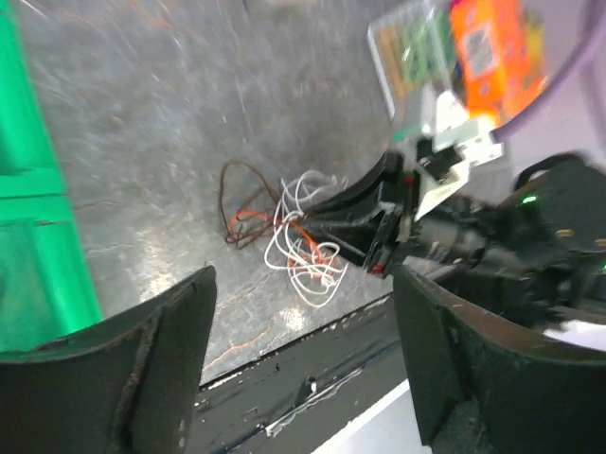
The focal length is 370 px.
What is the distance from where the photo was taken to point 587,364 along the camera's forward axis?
0.047 meters

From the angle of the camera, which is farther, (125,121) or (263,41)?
(263,41)

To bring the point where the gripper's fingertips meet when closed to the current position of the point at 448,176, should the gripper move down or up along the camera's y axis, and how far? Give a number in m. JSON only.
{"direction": "up", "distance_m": 0.050}

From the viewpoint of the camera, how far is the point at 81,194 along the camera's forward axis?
0.836ft

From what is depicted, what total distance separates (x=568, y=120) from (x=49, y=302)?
77.4 cm

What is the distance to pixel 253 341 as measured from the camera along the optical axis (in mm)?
336

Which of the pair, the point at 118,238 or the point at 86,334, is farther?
the point at 118,238

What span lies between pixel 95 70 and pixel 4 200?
5.12 inches

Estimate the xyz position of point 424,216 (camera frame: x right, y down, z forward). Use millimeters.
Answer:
(83, -8, 267)

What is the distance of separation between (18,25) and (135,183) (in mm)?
119

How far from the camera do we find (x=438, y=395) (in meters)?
0.098

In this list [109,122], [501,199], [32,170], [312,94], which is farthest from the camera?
[501,199]

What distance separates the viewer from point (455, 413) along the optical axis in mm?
87

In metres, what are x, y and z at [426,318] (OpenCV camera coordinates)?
(0.034, 0.026, 0.108)

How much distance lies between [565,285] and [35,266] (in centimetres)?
35.5

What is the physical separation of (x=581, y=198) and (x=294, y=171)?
237mm

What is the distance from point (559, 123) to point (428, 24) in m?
0.407

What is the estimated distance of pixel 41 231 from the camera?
20.2 centimetres

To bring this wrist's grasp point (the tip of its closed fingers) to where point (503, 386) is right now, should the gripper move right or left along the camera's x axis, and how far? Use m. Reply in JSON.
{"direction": "right", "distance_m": 0.037}

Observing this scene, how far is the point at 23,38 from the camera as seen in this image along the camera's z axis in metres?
0.237

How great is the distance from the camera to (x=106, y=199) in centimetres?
26.5

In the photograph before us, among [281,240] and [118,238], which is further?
[281,240]

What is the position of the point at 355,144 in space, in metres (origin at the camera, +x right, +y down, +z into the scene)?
(0.053, -0.096, 0.425)

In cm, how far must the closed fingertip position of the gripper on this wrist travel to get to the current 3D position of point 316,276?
23.6

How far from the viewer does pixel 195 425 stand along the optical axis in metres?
0.300

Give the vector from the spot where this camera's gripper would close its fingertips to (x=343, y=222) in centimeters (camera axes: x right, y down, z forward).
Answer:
(2.9, -2.4, 14.4)

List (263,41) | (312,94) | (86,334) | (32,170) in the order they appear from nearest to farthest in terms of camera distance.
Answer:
1. (86,334)
2. (32,170)
3. (263,41)
4. (312,94)
